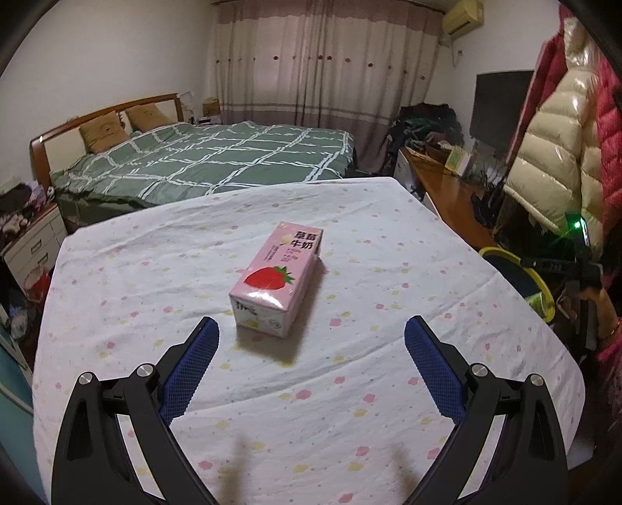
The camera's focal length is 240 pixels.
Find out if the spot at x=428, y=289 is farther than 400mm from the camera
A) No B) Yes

A

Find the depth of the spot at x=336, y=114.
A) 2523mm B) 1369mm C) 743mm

A

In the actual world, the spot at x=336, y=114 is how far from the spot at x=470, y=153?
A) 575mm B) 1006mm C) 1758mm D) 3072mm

C

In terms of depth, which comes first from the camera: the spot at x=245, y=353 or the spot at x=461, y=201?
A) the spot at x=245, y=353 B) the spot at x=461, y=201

A

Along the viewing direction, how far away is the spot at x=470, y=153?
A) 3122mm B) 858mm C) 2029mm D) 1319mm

D

